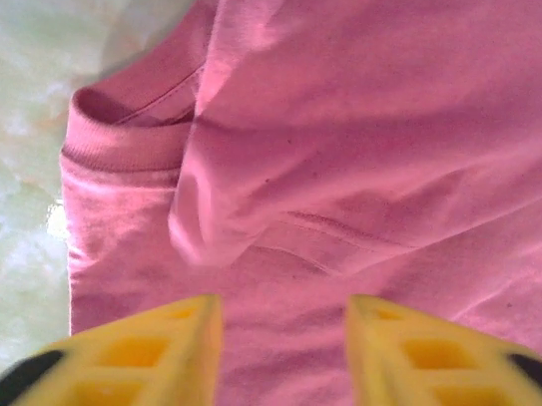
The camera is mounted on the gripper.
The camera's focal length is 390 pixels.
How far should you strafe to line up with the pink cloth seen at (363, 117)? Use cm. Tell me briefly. 3.4 cm to the right, approximately.
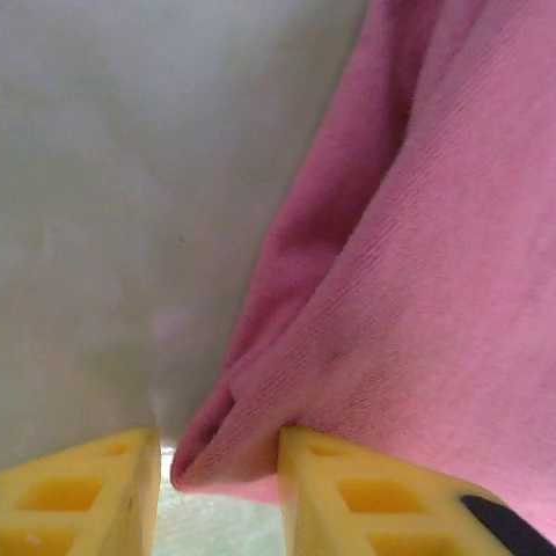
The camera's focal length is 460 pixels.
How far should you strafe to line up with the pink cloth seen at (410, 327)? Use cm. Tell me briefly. 4.0 cm to the right, approximately.
